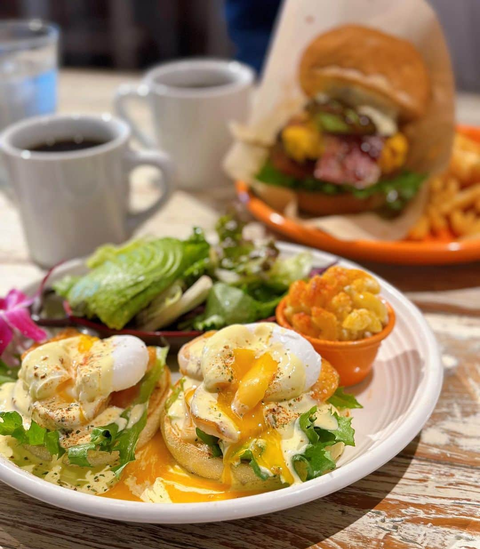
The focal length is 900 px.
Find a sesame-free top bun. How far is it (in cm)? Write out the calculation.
Location: (367, 70)
Opposite edges: (303, 53), (429, 87)
Apparent span = √((429 - 303)² + (87 - 53)²) = 131 px
True span ≈ 10.1 cm
Depth = focal length · true span / apparent span = 900 · 10.1 / 131 = 69.4 cm
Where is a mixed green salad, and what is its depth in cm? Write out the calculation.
Location: (183, 280)
Opposite edges: (55, 291), (310, 270)
Apparent span = √((310 - 55)² + (291 - 270)²) = 256 px
True span ≈ 15.1 cm
Depth = focal length · true span / apparent span = 900 · 15.1 / 256 = 53.1 cm
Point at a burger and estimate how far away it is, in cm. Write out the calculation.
Location: (352, 124)
Opposite edges: (322, 214), (382, 33)
Apparent span = √((382 - 322)² + (214 - 33)²) = 191 px
True span ≈ 14.7 cm
Depth = focal length · true span / apparent span = 900 · 14.7 / 191 = 69.3 cm
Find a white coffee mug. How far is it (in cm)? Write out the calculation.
Location: (192, 114)
Opposite edges: (186, 188), (195, 58)
Apparent span = √((195 - 186)² + (188 - 58)²) = 130 px
True span ≈ 10.6 cm
Depth = focal length · true span / apparent span = 900 · 10.6 / 130 = 73.4 cm
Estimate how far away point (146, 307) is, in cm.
52.9
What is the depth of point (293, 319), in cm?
48.9
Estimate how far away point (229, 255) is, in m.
0.560
